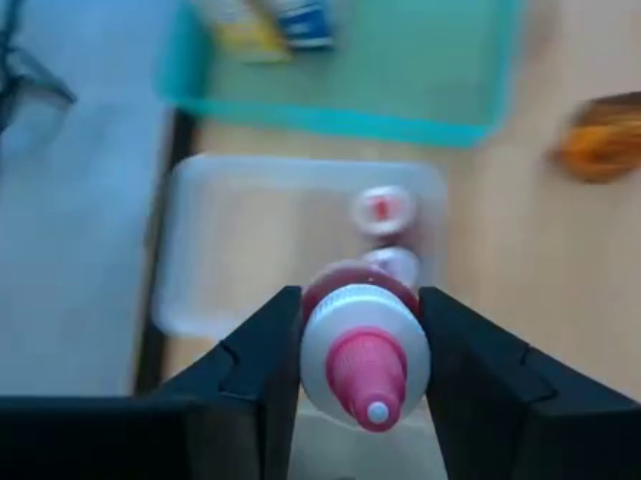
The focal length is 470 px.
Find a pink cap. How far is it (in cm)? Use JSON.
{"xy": [364, 360], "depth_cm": 8.3}
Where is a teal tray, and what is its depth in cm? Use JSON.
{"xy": [410, 83], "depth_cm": 36.8}
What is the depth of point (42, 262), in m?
1.442
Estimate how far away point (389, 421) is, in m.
0.075
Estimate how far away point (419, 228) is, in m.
0.353
